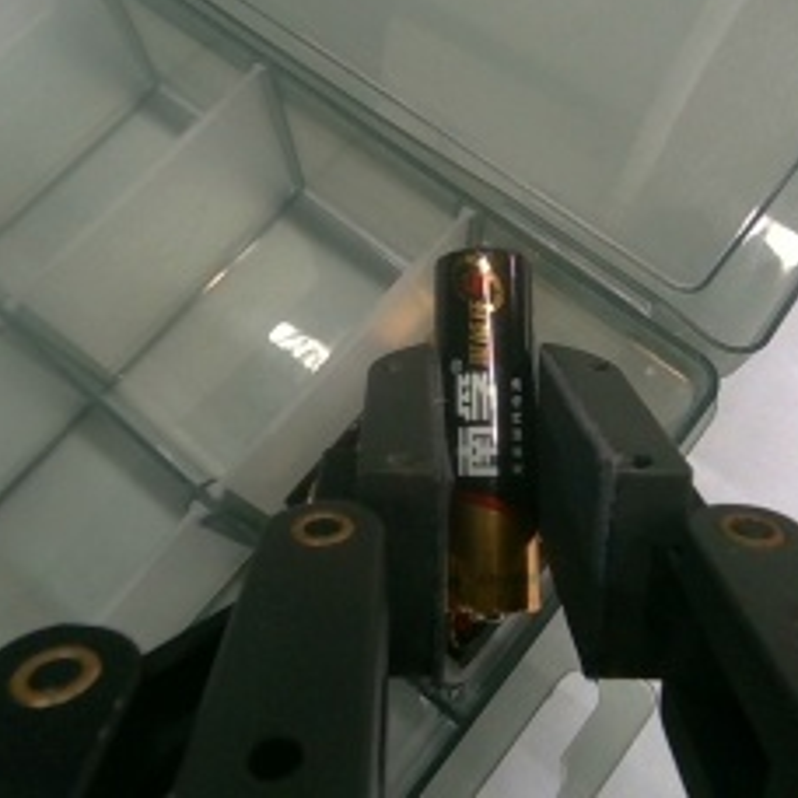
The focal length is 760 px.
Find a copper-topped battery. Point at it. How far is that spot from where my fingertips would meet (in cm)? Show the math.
Where the fingertips would meet: pixel (475, 422), depth ~ 11.2 cm
Copper-topped battery: pixel (481, 274), depth ~ 9.5 cm
Ahead = object depth - fingertip depth = 9.5 - 11.2 = -1.7 cm
Right of the fingertips ~ -0.1 cm
Down from the fingertips ~ -1.9 cm
Straight-line distance = sqrt(ahead**2 + right**2 + down**2) = sqrt((-1.7)**2 + (-0.1)**2 + (-1.9)**2) = 2.6 cm
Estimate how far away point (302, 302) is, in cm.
16.8
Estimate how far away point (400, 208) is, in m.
0.175
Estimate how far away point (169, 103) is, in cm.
18.7
